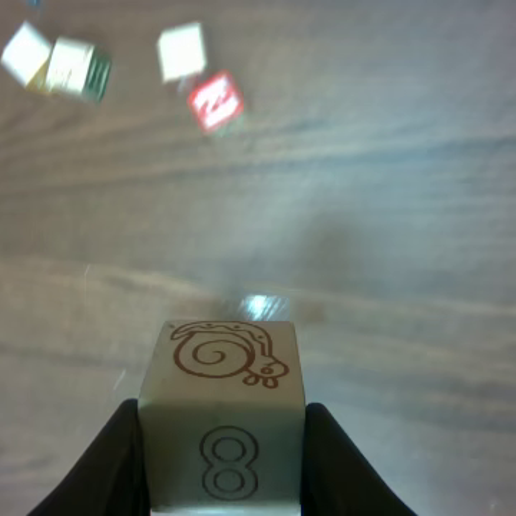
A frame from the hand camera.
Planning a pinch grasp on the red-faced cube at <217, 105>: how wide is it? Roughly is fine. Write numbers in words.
three centimetres
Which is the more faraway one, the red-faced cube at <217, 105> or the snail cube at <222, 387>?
the red-faced cube
